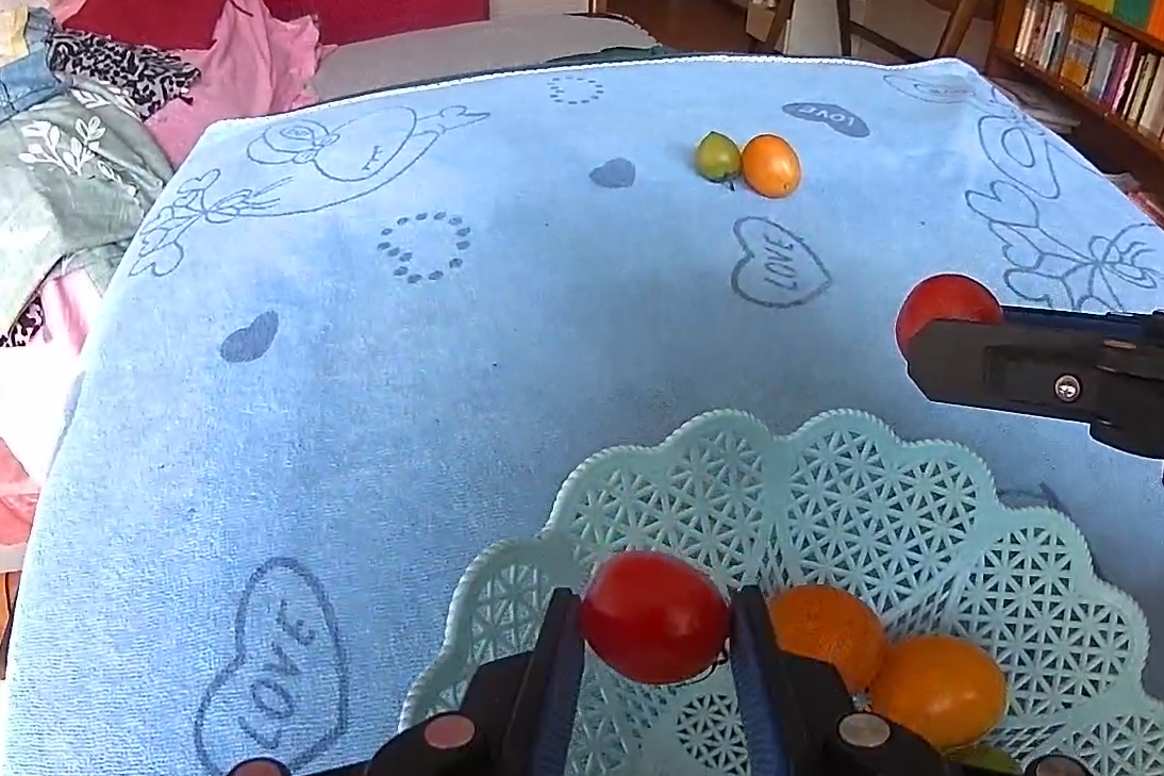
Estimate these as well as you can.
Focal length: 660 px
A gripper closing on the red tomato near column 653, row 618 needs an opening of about 2.7 centimetres.
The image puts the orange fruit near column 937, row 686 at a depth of 17.0 centimetres.
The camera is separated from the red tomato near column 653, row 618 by 11.1 centimetres.
